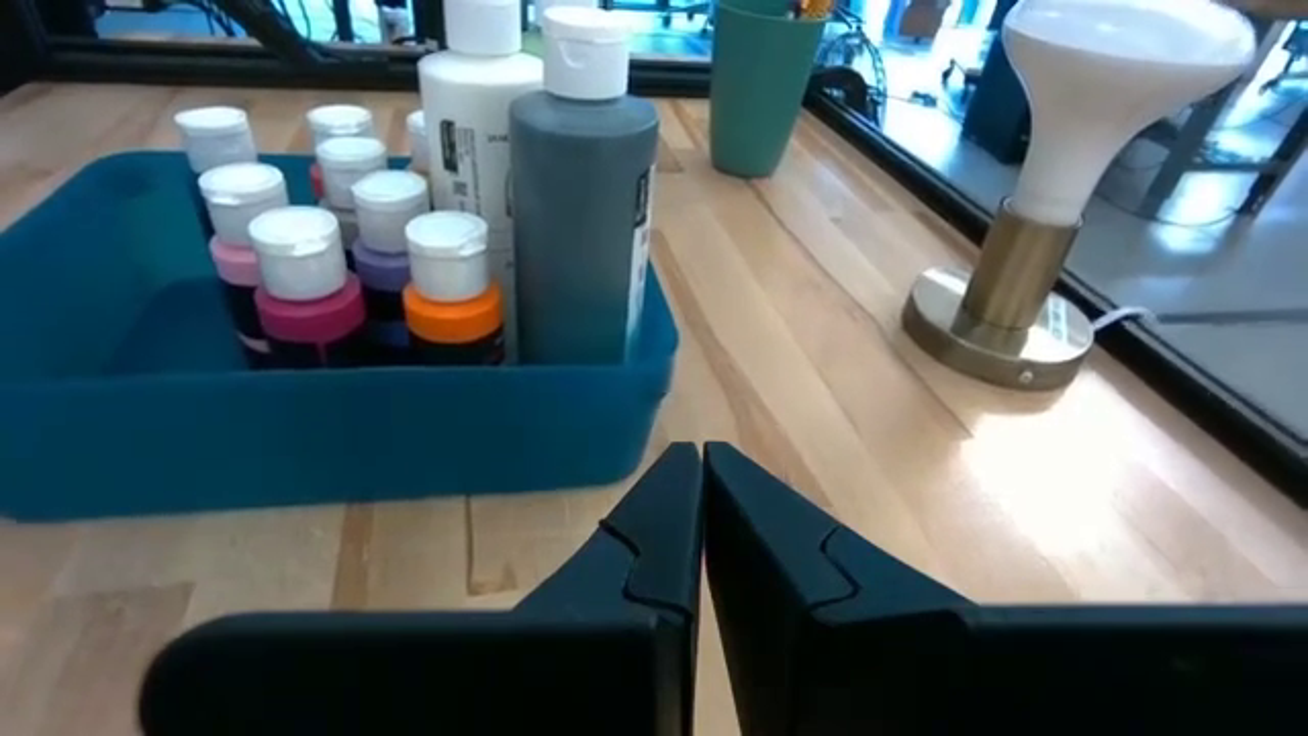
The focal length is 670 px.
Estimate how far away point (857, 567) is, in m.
0.065
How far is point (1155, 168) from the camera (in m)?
3.173
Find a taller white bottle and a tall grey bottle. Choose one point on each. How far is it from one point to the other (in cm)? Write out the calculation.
Taller white bottle: at (479, 74), depth ≈ 23.4 cm
Tall grey bottle: at (583, 129), depth ≈ 20.3 cm
Gap in the image plane ≈ 5.0 cm
Depth gap = 23.4 - 20.3 = 3.1 cm
Straight-line distance = sqrt(gap in the image plane^2 + depth gap^2) = sqrt(5.0^2 + 3.1^2) = 5.9 cm
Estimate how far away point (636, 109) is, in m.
0.214
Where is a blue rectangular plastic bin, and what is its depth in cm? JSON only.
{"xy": [148, 430], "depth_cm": 20.8}
